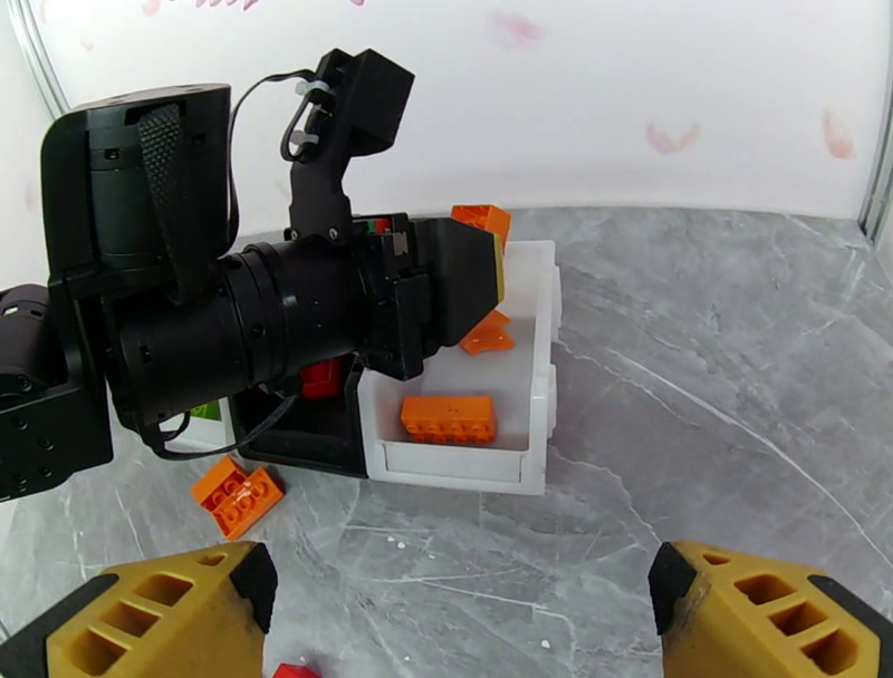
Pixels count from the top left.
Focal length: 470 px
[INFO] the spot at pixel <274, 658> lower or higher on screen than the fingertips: lower
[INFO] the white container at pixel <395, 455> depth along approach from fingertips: 176 millimeters
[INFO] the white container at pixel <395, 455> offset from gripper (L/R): left: 44 millimeters
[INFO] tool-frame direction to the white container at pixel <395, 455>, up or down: down
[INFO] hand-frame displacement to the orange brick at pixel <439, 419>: left: 16 millimeters / down: 112 millimeters / forward: 205 millimeters
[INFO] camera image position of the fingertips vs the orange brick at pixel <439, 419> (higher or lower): lower
